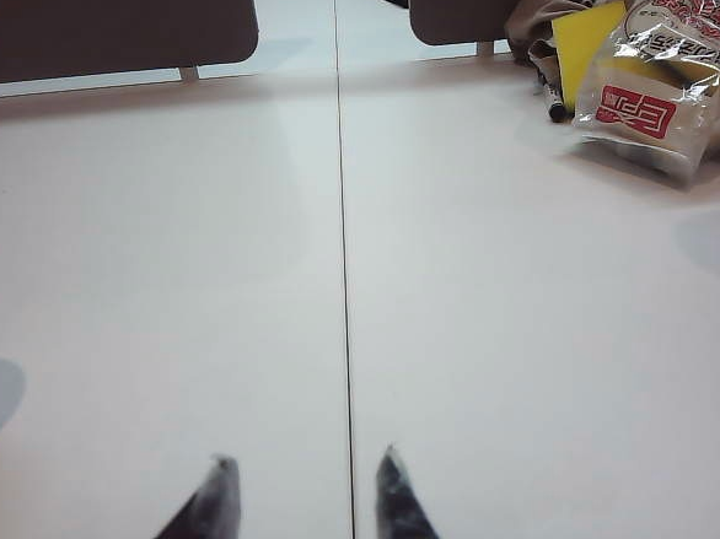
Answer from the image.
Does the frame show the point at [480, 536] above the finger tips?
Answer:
No
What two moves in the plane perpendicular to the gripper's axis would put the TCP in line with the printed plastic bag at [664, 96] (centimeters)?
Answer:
Right: 23 cm, down: 4 cm
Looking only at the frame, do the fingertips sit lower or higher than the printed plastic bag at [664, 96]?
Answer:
Lower
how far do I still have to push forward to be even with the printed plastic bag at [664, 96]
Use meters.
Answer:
~0.36 m
